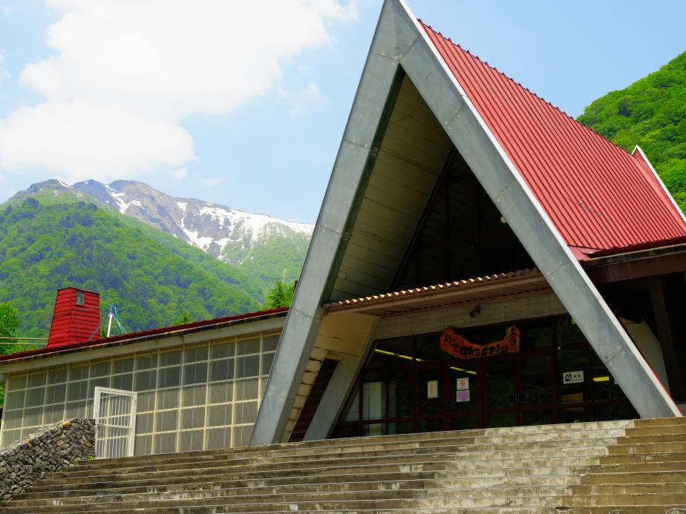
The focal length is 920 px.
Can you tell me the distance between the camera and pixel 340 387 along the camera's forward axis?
2031 centimetres

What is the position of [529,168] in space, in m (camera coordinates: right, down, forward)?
(3.41, -1.62, 16.67)

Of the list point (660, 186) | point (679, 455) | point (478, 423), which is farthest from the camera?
point (660, 186)

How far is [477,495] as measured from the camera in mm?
11744

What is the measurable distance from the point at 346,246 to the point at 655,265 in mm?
6457

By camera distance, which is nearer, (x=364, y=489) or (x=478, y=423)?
(x=364, y=489)

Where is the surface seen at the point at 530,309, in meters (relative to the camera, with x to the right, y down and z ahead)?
(3.72, 1.05, 18.07)

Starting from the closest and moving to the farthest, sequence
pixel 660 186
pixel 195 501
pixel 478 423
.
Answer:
1. pixel 195 501
2. pixel 478 423
3. pixel 660 186

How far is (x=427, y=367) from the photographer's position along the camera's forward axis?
19.6 meters

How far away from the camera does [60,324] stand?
27679 mm

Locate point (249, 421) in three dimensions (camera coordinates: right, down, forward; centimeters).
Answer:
(-210, 372, 2074)

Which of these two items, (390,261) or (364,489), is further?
(390,261)

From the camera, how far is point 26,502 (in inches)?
670

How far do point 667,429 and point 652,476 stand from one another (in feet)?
5.35

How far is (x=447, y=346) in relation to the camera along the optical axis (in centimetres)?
1912

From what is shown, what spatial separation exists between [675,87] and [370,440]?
45032mm

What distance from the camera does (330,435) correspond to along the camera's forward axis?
66.4ft

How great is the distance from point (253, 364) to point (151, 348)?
3284mm

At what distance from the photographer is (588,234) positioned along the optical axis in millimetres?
16197

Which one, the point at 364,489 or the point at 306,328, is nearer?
the point at 364,489

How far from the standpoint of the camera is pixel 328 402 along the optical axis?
20.4 m

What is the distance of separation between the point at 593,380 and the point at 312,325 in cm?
555

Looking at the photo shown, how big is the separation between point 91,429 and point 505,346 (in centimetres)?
946
